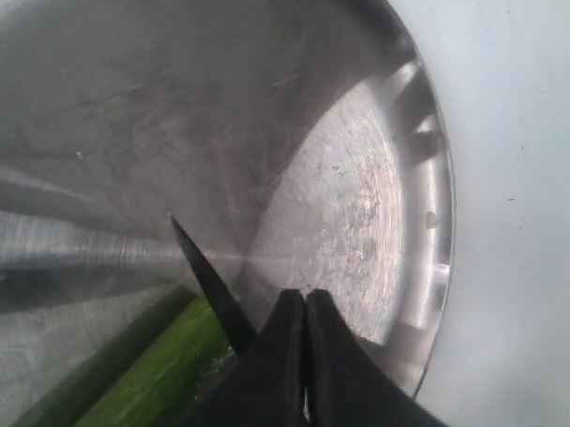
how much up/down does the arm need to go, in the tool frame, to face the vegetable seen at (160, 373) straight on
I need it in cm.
Down by 3.3 cm.
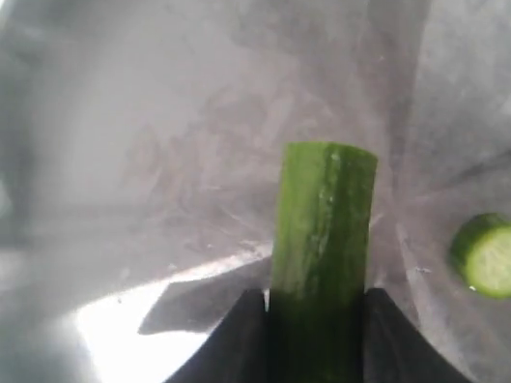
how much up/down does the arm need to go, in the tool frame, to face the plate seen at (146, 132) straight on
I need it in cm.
Up by 3.7 cm.
